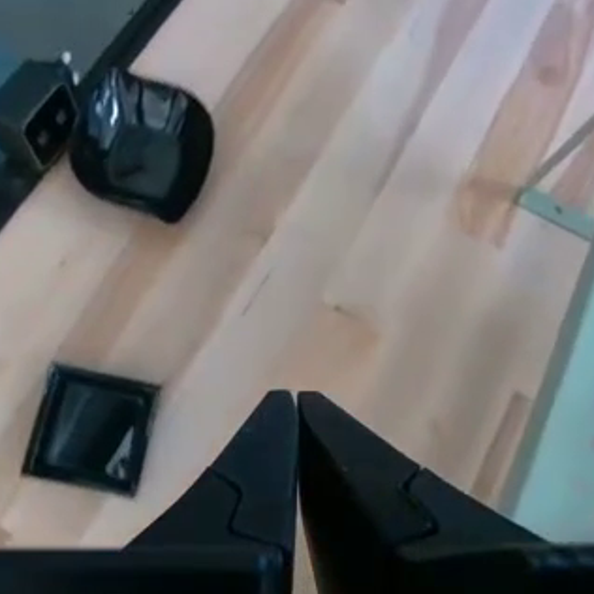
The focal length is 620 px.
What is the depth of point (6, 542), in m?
0.321
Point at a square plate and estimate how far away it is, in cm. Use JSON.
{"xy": [89, 442], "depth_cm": 32.9}
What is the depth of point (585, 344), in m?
0.220
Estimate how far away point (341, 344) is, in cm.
37.0
